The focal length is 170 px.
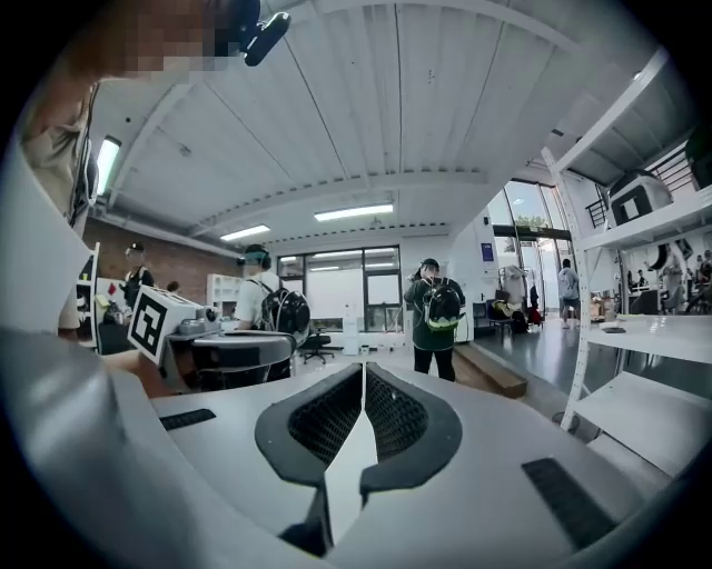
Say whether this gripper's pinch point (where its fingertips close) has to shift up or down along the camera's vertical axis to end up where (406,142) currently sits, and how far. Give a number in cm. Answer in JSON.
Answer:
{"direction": "up", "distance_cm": 165.3}

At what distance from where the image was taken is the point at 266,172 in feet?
6.167

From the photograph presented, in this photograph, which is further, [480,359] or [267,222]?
[267,222]

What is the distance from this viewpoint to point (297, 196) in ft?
7.612

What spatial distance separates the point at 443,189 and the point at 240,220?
3994 millimetres

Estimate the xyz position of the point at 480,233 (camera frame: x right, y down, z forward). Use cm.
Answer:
(293.2, -125.0, 367.3)

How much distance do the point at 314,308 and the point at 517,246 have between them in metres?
5.930

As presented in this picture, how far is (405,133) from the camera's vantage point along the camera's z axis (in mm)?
1430

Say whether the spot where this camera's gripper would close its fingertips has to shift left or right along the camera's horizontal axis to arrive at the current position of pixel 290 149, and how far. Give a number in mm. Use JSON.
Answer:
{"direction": "left", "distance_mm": 841}

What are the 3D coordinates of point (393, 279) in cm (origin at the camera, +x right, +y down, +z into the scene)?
(75.8, -9.9, 425.9)

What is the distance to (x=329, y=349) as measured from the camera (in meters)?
3.954

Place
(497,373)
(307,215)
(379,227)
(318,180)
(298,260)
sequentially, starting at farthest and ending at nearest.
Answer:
1. (298,260)
2. (379,227)
3. (307,215)
4. (318,180)
5. (497,373)

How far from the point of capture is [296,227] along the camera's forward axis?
378.4cm

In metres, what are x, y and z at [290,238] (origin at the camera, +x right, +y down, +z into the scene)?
(-2.034, -1.263, 4.418)

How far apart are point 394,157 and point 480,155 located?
1115mm

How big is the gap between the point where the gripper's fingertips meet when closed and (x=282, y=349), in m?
0.109

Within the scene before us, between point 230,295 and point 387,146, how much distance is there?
4.989 m

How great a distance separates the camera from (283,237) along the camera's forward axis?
14.151 ft

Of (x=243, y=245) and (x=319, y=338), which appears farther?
(x=243, y=245)

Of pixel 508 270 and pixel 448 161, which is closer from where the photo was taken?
pixel 448 161

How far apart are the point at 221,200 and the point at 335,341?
3780 millimetres

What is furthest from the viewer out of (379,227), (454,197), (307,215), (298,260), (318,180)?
(298,260)

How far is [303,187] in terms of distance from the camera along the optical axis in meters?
2.315

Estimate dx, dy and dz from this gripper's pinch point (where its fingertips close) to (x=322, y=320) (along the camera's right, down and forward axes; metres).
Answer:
(-1.122, 0.963, 4.345)

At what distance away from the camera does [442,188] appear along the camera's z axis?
2.382 metres

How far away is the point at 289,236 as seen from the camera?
428.1cm

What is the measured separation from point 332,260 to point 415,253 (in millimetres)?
2218
